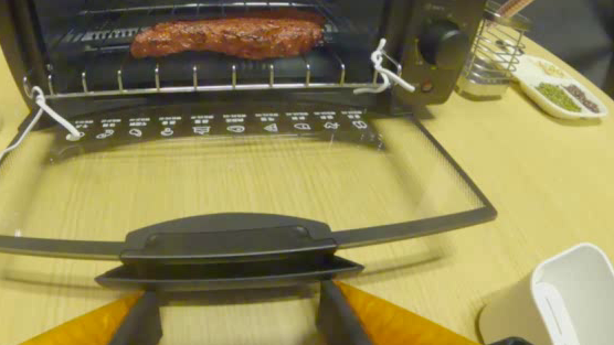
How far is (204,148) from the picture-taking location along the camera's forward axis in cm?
24.3

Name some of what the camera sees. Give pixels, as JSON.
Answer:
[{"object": "white tray", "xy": [575, 313]}, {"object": "wire basket", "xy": [497, 49]}]

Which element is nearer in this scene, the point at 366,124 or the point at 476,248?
the point at 476,248

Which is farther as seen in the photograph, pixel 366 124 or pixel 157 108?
pixel 366 124

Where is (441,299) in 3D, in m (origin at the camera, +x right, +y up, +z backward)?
(0.081, -0.083, -0.183)

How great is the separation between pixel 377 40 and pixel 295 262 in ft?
0.64

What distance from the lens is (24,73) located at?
18.2 cm

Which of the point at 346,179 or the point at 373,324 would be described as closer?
the point at 373,324

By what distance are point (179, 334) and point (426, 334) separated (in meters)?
0.11

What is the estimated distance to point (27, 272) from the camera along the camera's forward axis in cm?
14.7

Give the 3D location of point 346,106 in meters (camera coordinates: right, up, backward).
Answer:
(0.034, 0.061, -0.285)

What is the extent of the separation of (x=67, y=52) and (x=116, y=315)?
0.24 metres

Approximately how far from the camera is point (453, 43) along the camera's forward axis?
235mm

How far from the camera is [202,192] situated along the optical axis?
212 mm

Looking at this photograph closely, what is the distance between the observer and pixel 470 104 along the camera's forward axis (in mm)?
346

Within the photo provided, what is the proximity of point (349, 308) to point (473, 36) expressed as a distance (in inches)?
9.65

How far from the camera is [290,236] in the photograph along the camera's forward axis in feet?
0.49

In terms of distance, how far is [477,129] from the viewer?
1.026 feet
